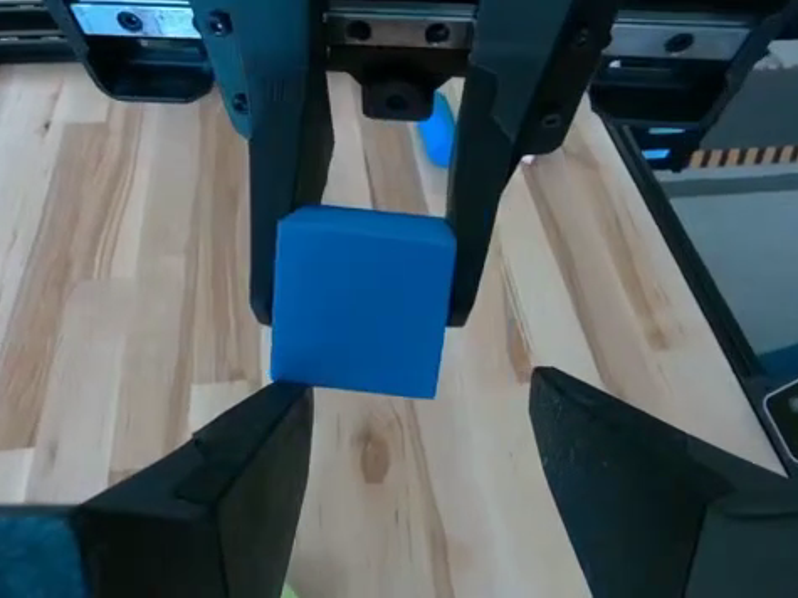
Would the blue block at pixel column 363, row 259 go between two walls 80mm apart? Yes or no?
Yes.
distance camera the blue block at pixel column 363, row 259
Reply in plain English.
The distance between the lens and the blue block at pixel column 363, row 259 is 104mm.
